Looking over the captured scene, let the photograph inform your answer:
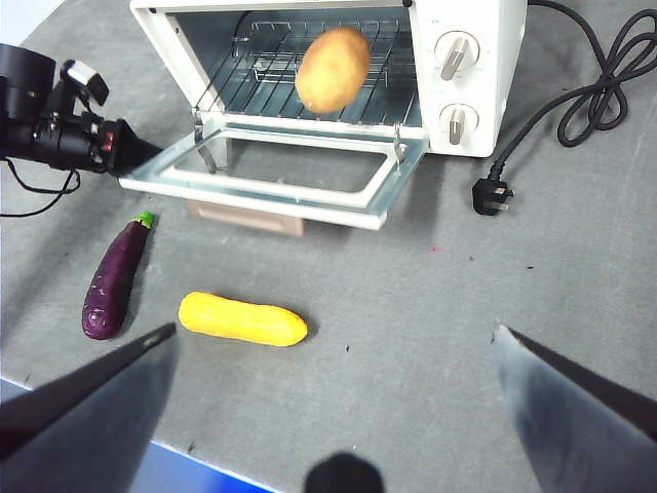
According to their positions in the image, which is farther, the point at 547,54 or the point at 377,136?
the point at 547,54

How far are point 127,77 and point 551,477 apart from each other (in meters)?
0.823

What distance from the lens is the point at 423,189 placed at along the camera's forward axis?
0.501m

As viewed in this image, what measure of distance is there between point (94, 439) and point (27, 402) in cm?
1.5

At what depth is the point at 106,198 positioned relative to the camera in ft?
2.004

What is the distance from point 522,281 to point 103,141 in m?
0.440

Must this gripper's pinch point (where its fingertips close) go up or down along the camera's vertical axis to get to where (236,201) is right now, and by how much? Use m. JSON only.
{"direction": "up", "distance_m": 0.065}

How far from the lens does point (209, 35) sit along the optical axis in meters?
0.528

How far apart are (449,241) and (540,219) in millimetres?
89

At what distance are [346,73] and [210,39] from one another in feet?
0.692

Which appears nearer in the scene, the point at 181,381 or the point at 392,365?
the point at 392,365

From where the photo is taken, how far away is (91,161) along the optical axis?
486mm

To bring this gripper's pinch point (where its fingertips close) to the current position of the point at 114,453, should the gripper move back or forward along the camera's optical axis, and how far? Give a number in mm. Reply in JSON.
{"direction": "back", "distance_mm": 36}

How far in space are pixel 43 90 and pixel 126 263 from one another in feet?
0.620

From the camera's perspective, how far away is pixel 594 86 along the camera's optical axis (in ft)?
1.538

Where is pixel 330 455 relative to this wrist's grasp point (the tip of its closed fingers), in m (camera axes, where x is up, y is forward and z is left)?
(-0.146, 0.246, 0.005)

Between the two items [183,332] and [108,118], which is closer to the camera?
[183,332]

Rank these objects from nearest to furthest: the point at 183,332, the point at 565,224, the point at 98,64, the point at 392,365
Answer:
the point at 392,365
the point at 565,224
the point at 183,332
the point at 98,64

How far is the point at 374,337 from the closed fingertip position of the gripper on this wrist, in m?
0.299

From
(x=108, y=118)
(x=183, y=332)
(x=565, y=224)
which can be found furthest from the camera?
(x=108, y=118)

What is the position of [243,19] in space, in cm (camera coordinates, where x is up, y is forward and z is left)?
(27.8, 57.1, 11.4)

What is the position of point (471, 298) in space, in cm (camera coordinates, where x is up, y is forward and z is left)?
(-4.9, 42.4, -12.3)

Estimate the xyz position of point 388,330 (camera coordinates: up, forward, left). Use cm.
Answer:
(-7.8, 42.5, -4.8)

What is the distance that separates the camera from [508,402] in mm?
122

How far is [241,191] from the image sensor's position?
0.423 metres

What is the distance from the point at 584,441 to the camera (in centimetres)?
9.2

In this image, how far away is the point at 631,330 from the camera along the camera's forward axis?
0.379 m
